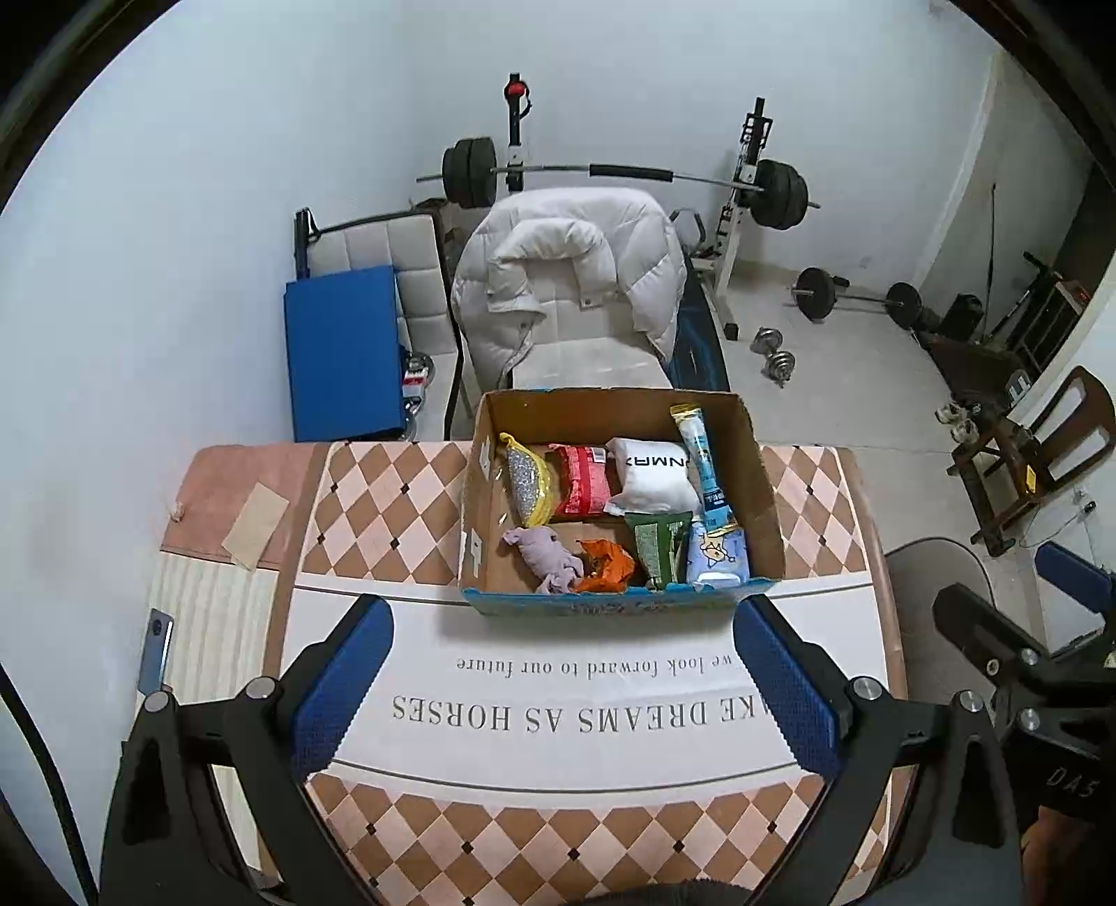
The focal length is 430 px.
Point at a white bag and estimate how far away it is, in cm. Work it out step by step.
Location: (653, 473)
Edges: (652, 441), (652, 513)
Size in the image = 513 - 441 = 72 px
Physical size ~ 9.0 cm
Depth = focal length * physical size / size in the image = 430 * 9.0 / 72 = 53.8 cm
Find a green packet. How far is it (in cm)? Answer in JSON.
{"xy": [660, 536], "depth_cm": 46.2}
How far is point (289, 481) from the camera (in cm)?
56.6
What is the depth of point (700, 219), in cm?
172.9
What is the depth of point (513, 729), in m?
0.405
